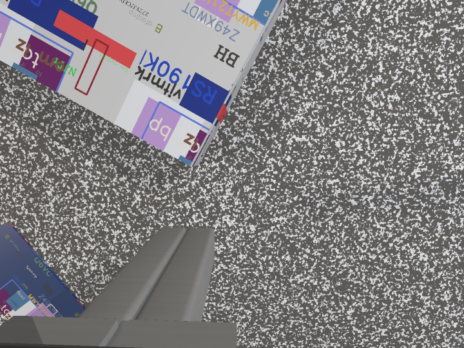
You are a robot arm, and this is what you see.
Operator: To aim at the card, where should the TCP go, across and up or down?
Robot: Left by 125 millimeters, down by 50 millimeters.
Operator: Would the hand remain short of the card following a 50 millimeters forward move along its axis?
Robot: Nope.
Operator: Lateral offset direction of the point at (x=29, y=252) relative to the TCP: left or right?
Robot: Left.
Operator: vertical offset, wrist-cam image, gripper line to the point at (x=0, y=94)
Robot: Up by 81 millimeters.
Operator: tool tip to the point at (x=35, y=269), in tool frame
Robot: Left by 120 millimeters, down by 41 millimeters, forward by 35 millimeters.
